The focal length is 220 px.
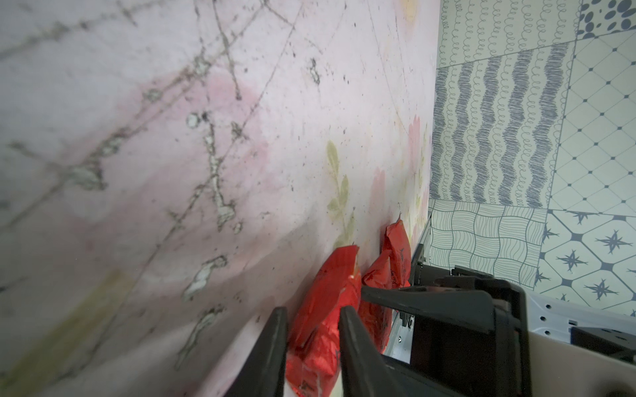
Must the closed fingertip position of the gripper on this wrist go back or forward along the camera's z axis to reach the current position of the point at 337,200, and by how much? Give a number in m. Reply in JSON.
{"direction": "forward", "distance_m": 0.068}

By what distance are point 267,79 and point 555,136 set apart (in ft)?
2.40

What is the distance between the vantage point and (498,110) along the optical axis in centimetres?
57.1

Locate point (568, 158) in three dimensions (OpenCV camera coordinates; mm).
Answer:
(594, -75, 519)

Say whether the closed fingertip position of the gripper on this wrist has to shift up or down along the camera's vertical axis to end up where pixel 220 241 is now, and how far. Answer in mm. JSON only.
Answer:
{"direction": "up", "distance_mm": 34}

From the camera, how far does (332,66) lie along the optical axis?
0.14m

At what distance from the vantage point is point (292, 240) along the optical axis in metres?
0.12

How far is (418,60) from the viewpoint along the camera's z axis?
14.50 inches

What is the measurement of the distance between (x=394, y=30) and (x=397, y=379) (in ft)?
0.97

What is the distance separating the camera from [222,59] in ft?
0.26

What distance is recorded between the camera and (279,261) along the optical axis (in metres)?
0.11

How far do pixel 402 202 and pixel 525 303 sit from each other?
0.20 meters

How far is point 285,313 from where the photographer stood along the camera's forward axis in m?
0.09

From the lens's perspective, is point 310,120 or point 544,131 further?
point 544,131

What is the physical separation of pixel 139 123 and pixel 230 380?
9.8 cm

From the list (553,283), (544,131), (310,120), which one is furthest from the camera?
(553,283)

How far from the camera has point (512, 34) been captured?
1.737 feet

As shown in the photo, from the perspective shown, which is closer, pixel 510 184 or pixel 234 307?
pixel 234 307

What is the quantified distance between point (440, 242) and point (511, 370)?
65.5cm

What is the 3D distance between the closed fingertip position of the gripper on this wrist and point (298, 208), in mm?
52

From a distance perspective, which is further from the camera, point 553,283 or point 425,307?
point 553,283

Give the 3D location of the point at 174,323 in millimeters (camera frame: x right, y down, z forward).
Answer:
(-45, 40, 73)

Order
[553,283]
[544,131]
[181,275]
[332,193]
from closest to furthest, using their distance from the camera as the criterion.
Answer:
[181,275], [332,193], [544,131], [553,283]

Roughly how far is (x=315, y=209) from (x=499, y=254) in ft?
2.42

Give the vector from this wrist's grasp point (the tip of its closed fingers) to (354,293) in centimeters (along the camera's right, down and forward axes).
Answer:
(2.3, 0.2, 2.9)

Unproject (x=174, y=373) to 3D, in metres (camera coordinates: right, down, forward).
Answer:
(-0.046, 0.056, 0.074)

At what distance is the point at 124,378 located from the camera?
62 millimetres
